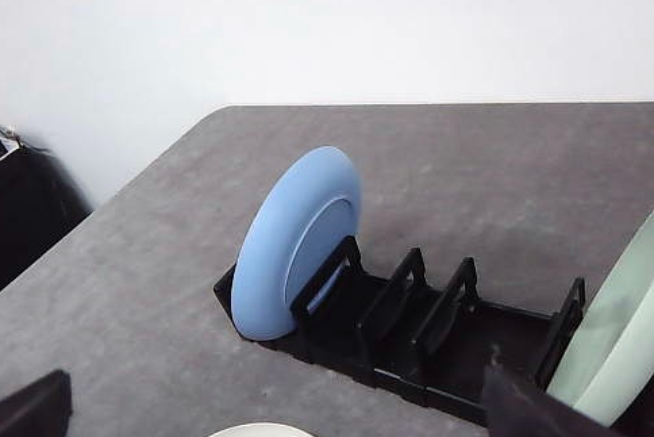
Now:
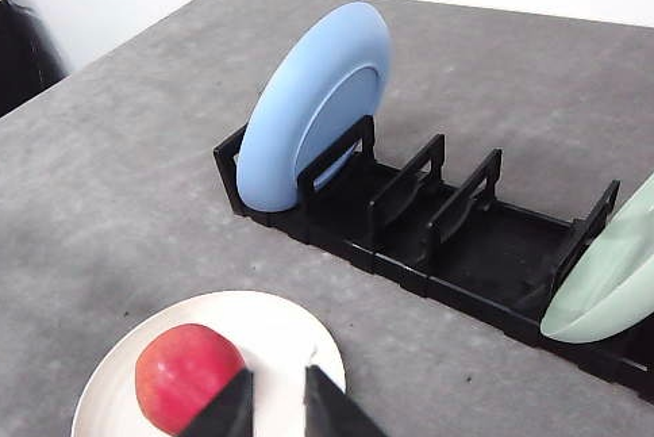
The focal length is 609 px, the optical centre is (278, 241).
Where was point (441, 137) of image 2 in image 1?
[416, 251]
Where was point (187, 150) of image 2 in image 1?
[195, 281]
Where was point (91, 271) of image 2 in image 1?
[116, 416]
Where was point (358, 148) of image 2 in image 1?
[346, 264]
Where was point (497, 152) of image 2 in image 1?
[469, 260]
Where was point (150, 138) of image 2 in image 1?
[161, 273]
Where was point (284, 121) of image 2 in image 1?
[266, 265]
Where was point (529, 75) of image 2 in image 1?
[499, 166]
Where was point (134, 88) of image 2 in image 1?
[143, 225]
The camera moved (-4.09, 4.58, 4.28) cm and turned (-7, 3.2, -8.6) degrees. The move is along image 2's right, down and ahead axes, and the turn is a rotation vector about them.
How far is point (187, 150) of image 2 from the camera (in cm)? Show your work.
In image 1: (195, 281)
Lens distortion: small
Without the rotation = (195, 281) rotated by (7, -3.2, 8.6) degrees = (161, 191)
Shift in y = 191 − 150 = 41 px
Pixels from centre = 191 − 241 = -50 px
Depth = (focal length × move down − pixels from centre × move ahead) / shift = (609 × 4.58 − (-50) × 4.28) / 41 = (2789.22 − (-214)) / 41 = 3003.22 / 41 = 73.2 cm
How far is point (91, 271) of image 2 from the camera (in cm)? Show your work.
In image 1: (116, 416)
Lens distortion: small
Without the rotation = (116, 416) rotated by (7, -3.2, 8.6) degrees = (65, 312)
Shift in y = 312 − 271 = 41 px
Pixels from centre = 312 − 241 = 71 px
Depth = (focal length × move down − pixels from centre × move ahead) / shift = (609 × 4.58 − 71 × 4.28) / 41 = (2789.22 − 303.88) / 41 = 2485.34 / 41 = 60.6 cm
